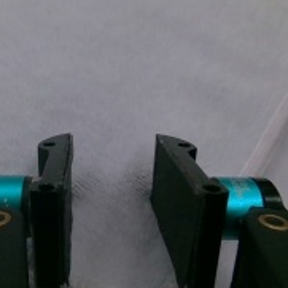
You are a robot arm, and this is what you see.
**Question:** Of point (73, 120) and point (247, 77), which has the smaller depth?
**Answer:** point (73, 120)

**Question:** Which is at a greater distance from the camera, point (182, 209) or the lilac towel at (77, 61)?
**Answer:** lilac towel at (77, 61)

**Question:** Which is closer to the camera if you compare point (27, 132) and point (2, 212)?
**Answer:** point (2, 212)

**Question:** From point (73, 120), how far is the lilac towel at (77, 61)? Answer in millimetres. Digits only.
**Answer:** 38

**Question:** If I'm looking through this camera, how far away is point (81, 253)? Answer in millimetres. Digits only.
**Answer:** 91

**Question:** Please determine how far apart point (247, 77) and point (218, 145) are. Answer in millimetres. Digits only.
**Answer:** 46

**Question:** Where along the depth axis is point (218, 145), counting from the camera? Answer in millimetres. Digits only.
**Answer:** 128

